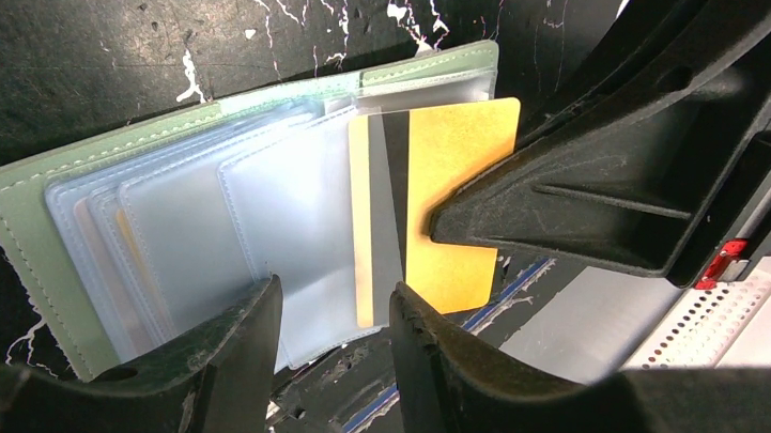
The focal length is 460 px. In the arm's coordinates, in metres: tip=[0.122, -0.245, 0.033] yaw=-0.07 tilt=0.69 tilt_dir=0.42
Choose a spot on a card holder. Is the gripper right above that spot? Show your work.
Card holder: at (287, 190)
Going straight down, the gripper lands at: (313, 270)
Gap right in the picture: about -0.007 m
Gap up in the picture: about 0.032 m
Picture right, in the arm's axes = (cos(yaw), sin(yaw)) = (cos(-0.07), sin(-0.07)) = (0.998, -0.070)
Picture up, in the arm's axes = (-sin(yaw), cos(yaw)) = (0.070, 0.998)
Move = gap right * picture right + gap up * picture up = -0.007 * (0.998, -0.070) + 0.032 * (0.070, 0.998) = (-0.005, 0.032) m
Goal = tip + move = (0.122, -0.245) + (-0.005, 0.032) = (0.117, -0.213) m
Length of the move = sqrt((-0.005)^2 + 0.032^2) = 0.032 m
Lined up (within 0.02 m)? 0.032 >= 0.02, so no
